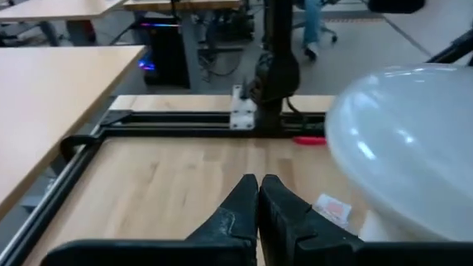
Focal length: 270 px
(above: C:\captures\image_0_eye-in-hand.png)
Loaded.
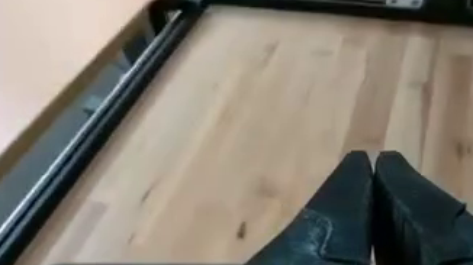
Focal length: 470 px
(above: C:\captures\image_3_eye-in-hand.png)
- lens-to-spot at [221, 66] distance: 65cm
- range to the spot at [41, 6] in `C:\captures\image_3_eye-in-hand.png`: 89cm
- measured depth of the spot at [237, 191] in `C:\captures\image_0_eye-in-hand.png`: 9cm
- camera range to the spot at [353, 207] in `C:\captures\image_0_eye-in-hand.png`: 43cm
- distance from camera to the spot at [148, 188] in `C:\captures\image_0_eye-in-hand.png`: 48cm
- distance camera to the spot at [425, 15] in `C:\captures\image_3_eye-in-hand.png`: 61cm
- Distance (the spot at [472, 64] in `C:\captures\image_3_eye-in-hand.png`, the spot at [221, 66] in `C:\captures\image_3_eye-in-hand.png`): 33cm
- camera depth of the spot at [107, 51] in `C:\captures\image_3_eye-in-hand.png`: 77cm
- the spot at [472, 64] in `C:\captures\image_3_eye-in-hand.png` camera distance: 54cm
